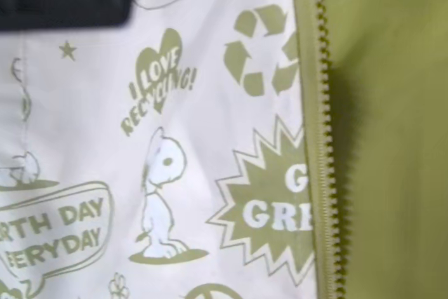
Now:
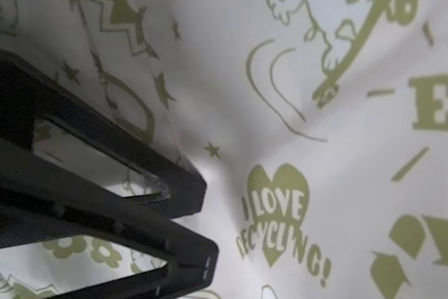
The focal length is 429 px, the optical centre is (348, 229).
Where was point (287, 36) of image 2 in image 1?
out of view
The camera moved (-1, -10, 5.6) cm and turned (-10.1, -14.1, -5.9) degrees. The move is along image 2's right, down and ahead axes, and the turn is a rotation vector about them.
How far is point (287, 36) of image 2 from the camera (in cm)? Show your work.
Same point in image 1: out of view, so can't triangulate
Estimated depth ≈ 11.4 cm
